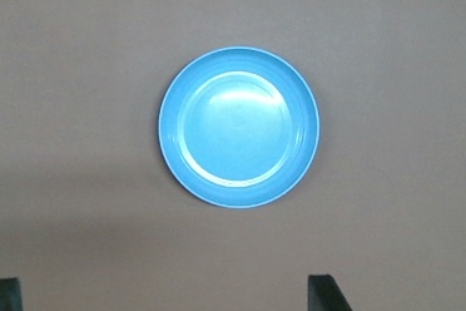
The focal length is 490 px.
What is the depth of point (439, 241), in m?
0.627
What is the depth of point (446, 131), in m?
0.626
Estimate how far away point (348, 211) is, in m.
0.623
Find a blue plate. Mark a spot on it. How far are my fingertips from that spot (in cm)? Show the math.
Where the fingertips would meet: pixel (166, 282), depth ≈ 16.4 cm
Blue plate: pixel (238, 115), depth ≈ 61.3 cm
Ahead = object depth − fingertip depth = 61.3 − 16.4 = 44.9 cm
Right of the fingertips ≈ 6.2 cm
Down from the fingertips ≈ -4.7 cm
Distance = √(ahead² + right² + down²) = √(44.9² + 6.2² + (-4.7)²) = 45.6 cm
